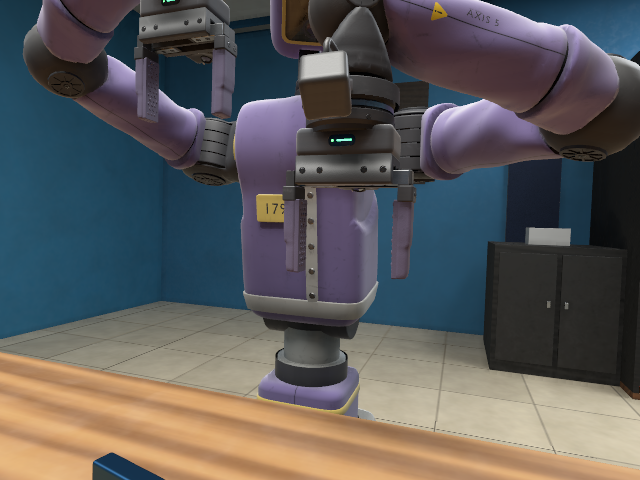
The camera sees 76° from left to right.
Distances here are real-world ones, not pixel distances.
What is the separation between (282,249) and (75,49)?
338 mm

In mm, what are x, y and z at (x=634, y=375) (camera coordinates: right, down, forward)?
(1799, 775, 2359)

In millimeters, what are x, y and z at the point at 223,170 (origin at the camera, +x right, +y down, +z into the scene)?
(-148, -107, 632)

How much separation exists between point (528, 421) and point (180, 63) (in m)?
4.683

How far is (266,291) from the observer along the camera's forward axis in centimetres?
62.1

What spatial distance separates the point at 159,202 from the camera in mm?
4727

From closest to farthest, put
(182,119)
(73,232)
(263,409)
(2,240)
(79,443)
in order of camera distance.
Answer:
(79,443) → (263,409) → (182,119) → (2,240) → (73,232)

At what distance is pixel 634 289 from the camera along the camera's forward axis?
2.402 meters

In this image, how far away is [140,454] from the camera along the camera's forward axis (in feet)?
0.947

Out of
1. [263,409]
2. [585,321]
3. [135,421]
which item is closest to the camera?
[135,421]

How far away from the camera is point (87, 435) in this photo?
1.023ft

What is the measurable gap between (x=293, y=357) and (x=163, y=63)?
4.923 metres

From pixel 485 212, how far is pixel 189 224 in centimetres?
311.2

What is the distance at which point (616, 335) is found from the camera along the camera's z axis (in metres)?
2.536

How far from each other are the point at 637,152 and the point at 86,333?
4.104 m

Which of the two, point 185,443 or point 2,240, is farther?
point 2,240

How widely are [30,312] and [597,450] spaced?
3898mm

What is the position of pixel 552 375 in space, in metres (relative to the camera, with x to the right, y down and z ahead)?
(1.507, 0.878, 2.673)

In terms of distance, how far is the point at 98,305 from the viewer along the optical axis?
3.981 meters

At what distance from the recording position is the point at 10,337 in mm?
3194

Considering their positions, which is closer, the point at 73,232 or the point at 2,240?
the point at 2,240

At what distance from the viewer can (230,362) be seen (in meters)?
2.778

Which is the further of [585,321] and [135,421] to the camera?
[585,321]
